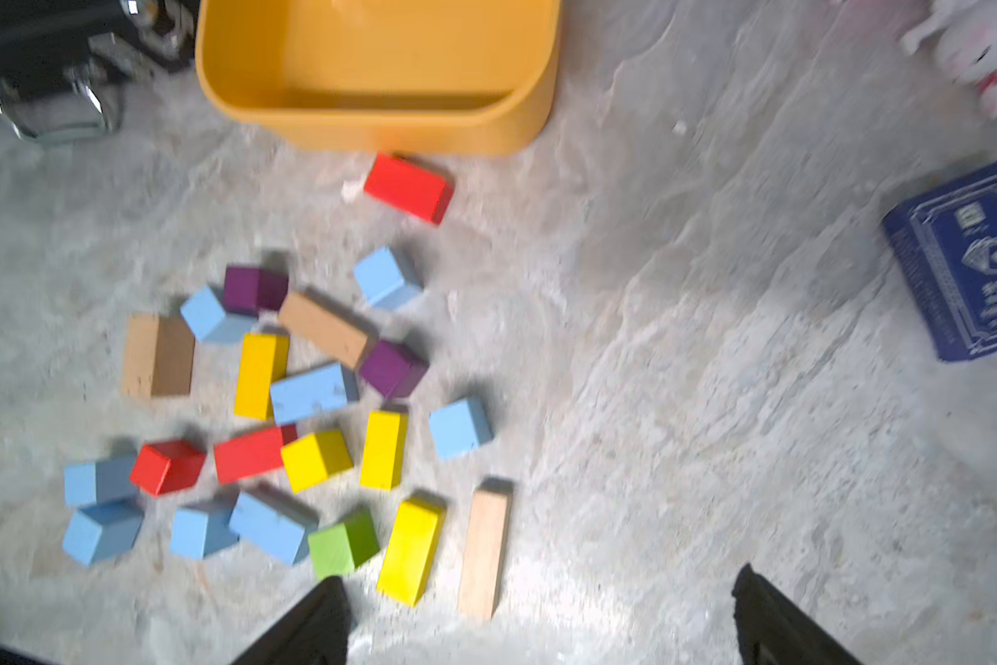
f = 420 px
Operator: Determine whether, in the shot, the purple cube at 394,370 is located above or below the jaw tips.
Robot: above
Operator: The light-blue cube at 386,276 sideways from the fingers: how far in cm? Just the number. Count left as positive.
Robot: 10.5
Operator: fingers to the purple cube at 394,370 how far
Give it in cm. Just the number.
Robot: 22.4
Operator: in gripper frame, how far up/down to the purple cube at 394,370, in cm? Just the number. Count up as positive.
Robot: -5.0
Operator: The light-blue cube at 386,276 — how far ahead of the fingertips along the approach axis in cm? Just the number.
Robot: 22.9
